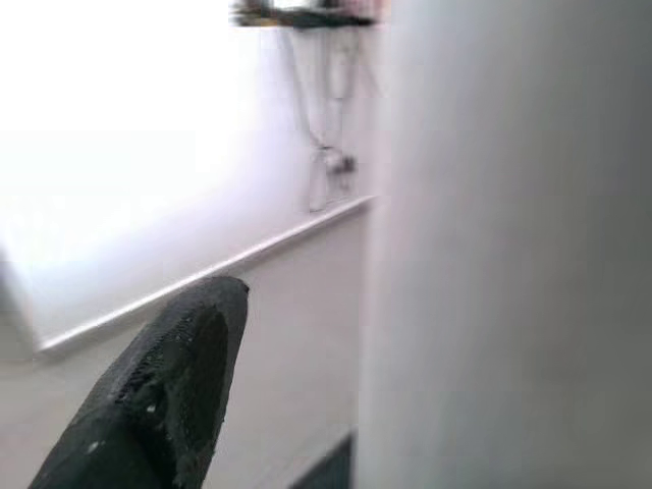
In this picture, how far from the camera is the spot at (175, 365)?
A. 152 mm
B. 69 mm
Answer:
B. 69 mm
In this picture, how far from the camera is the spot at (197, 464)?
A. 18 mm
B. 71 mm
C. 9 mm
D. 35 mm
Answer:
B. 71 mm
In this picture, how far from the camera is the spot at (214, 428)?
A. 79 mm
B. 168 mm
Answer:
A. 79 mm
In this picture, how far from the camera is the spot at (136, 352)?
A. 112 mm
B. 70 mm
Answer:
B. 70 mm
